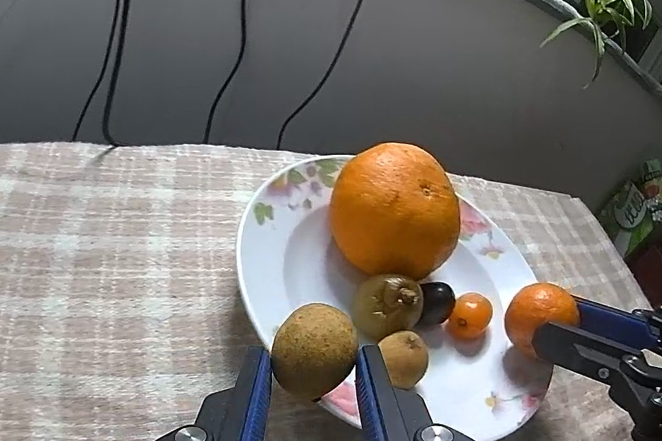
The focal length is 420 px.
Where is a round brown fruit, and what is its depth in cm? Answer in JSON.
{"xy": [313, 361], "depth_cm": 11.1}
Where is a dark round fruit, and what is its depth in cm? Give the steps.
Pixel: (436, 301)
Edge pixels: (435, 325), (438, 282)
Size in the image = sqrt((438 - 435)^2 + (325 - 282)^2) = 43 px
Physical size ≈ 2.2 cm
Depth = focal length * physical size / size in the image = 420 * 2.2 / 43 = 21.5 cm
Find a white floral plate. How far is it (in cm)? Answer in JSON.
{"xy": [281, 270], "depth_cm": 19.1}
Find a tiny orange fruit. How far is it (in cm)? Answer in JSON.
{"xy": [468, 317], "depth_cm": 20.7}
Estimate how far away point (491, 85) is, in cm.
43.8
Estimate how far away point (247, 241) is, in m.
0.18
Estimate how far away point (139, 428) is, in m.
0.14
